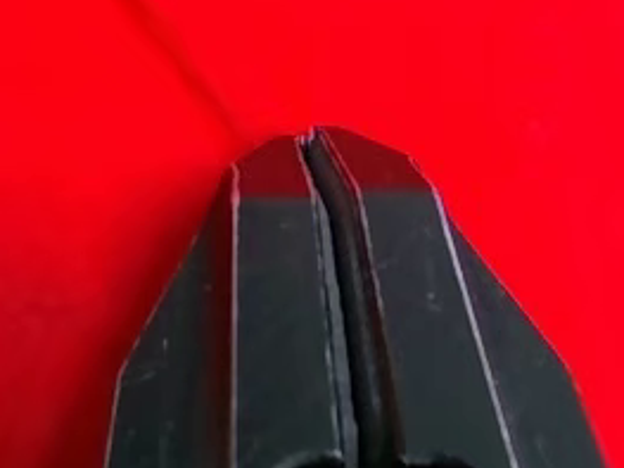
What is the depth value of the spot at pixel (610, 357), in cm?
10.0 cm
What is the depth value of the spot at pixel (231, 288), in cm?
6.6 cm
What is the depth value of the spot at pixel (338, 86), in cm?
10.3 cm
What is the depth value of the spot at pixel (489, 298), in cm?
6.8 cm
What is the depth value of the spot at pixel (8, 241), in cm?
8.5 cm
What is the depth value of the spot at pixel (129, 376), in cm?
6.4 cm
